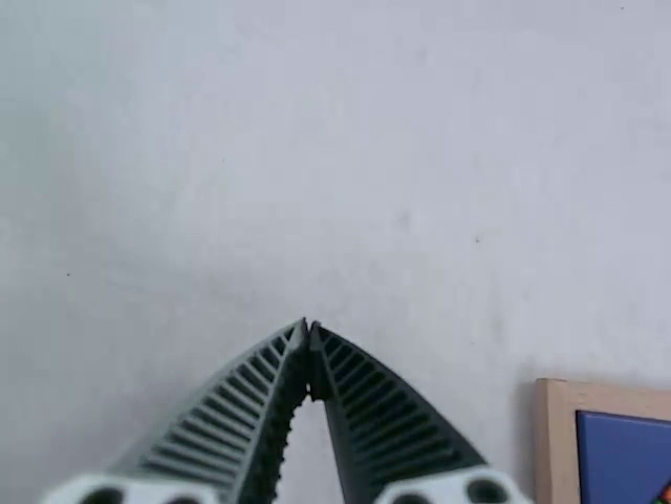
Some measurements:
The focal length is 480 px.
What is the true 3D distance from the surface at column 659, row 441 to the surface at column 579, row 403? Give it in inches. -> approx. 1.1 inches
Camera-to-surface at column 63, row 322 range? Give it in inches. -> approx. 6.0 inches
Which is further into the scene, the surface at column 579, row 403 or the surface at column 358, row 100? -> the surface at column 358, row 100
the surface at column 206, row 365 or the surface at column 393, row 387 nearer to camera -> the surface at column 393, row 387
